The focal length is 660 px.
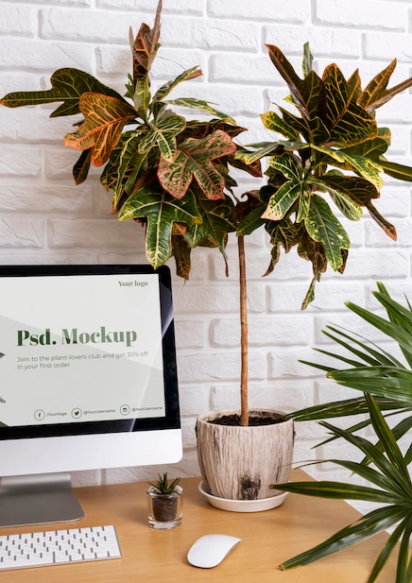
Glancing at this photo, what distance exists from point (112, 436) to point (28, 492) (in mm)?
207

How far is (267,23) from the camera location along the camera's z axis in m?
1.60

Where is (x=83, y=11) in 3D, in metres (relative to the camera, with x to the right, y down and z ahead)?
(-0.27, -0.63, 1.48)

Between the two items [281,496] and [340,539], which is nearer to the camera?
[340,539]

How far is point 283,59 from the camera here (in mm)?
1158

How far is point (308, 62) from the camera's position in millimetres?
1244

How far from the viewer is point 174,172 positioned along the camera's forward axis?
1.14 metres

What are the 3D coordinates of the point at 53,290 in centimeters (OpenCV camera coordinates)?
(-30, 0, 132)

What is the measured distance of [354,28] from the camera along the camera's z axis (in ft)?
5.45

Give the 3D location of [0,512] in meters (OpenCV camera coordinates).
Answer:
(-0.38, 0.41, 1.23)

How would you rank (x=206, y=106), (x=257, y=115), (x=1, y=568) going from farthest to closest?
1. (x=257, y=115)
2. (x=206, y=106)
3. (x=1, y=568)

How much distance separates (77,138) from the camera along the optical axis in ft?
3.66

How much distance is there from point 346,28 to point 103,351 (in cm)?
102

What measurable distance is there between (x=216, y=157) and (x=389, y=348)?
0.82 meters

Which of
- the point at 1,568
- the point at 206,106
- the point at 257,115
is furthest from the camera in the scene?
the point at 257,115

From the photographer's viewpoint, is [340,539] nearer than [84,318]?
Yes

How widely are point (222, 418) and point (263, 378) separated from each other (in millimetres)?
255

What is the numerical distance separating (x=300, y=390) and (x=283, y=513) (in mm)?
427

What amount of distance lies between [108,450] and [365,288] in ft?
2.58

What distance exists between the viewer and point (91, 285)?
1331 mm

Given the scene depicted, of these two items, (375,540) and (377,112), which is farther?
(377,112)

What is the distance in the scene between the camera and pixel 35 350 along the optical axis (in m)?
1.29

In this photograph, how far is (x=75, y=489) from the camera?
1.44 m
